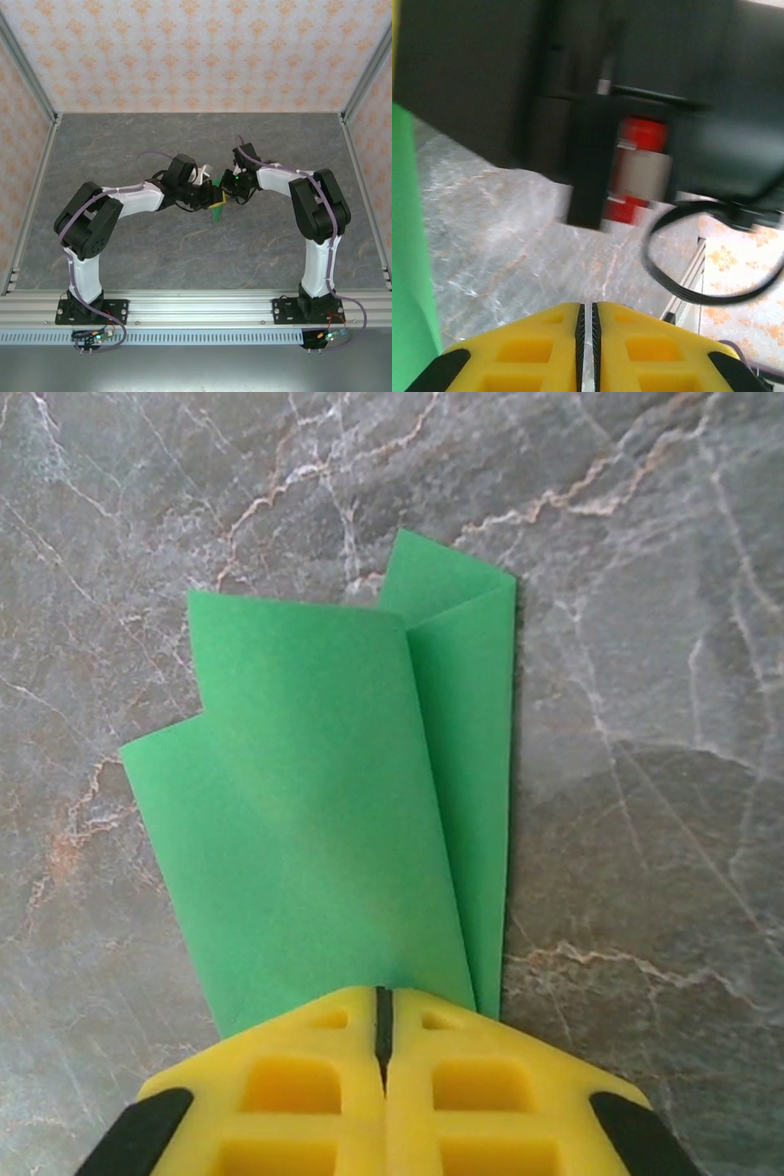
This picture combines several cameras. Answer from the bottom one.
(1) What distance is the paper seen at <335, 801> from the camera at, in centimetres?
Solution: 8.3 cm
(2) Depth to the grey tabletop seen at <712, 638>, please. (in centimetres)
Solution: 5.9 cm
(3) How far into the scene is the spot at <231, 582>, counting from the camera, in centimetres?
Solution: 8.9 cm
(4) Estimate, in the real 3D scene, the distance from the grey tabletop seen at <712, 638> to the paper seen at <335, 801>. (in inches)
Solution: 1.8 in
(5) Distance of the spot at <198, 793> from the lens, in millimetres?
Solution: 103 mm
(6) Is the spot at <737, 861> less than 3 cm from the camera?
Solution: no
